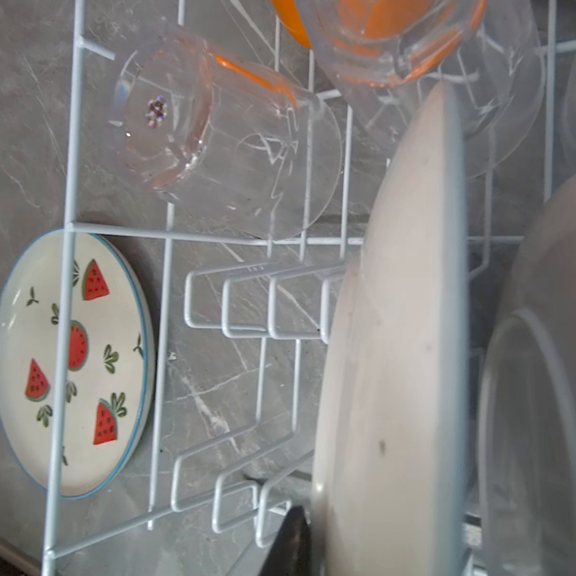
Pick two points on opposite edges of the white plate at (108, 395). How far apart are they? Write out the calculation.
Physical size ≈ 20.7 cm
Edges: (62, 495), (83, 234)
Size in pixels = √((83 − 62)² + (495 − 234)²) = 262 px
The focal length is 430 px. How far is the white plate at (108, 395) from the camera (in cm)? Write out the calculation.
Distance = focal length × physical size / size in pixels = 430 × 20.7 / 262 = 34.0 cm
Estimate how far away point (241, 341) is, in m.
0.29
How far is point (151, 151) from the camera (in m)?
0.18
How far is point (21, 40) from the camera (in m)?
0.43
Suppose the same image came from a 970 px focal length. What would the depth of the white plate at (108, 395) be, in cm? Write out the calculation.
Distance = focal length × physical size / size in pixels = 970 × 20.7 / 262 = 76.6 cm
